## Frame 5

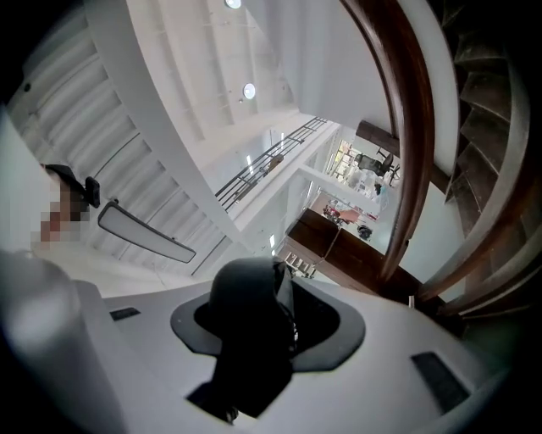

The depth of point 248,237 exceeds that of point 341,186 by 0.52 m.
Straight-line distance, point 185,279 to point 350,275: 2.66 m.
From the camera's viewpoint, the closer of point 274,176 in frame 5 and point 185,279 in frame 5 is point 185,279 in frame 5.
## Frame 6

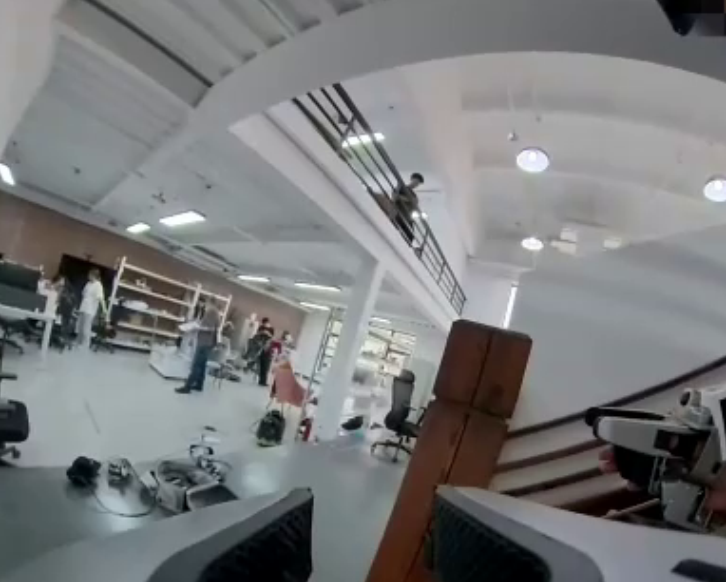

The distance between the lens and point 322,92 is 2.78 m.
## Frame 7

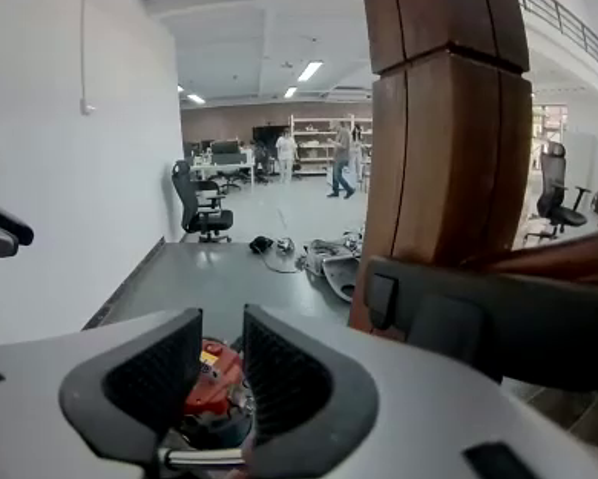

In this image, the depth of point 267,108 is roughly 5.04 m.
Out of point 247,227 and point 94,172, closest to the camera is point 94,172.
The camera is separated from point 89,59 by 0.77 m.
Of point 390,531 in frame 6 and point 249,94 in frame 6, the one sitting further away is point 249,94 in frame 6.
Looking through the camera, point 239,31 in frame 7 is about 2.30 m away.
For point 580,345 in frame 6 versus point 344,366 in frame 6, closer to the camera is point 580,345 in frame 6.
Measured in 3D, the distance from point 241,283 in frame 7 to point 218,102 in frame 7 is 4.68 m.
